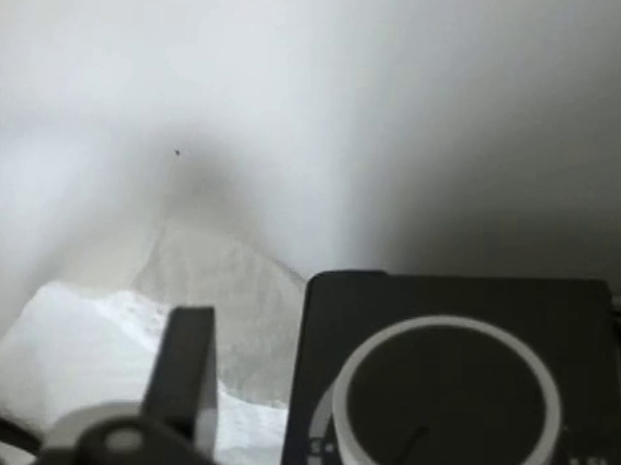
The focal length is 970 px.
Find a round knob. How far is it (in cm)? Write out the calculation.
Position in the image: (447, 408)
Edge pixels: (335, 424), (560, 424)
Size in the image = 560 - 335 = 225 px
True size ~ 4.2 cm
Distance = focal length * true size / size in the image = 970 * 4.2 / 225 = 18.1 cm
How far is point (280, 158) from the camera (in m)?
0.242
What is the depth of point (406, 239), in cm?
25.3
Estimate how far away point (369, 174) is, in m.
0.241
